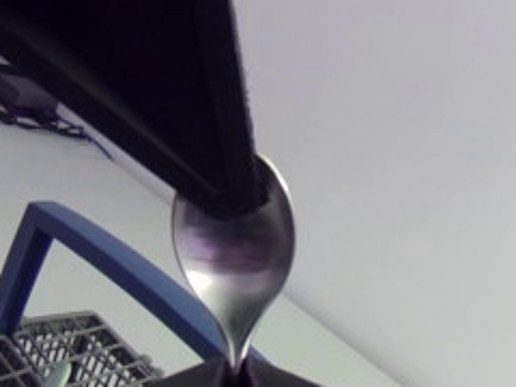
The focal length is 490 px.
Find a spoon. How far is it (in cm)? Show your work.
Location: (235, 265)
Edge pixels: (192, 290), (296, 239)
Size in the image = √((296 − 192)² + (290 − 239)²) = 116 px
True size ≈ 2.7 cm
Distance = focal length × true size ÷ size in the image = 490 × 2.7 ÷ 116 = 11.4 cm
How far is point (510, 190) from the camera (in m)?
0.61
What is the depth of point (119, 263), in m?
0.19
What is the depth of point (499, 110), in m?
0.60
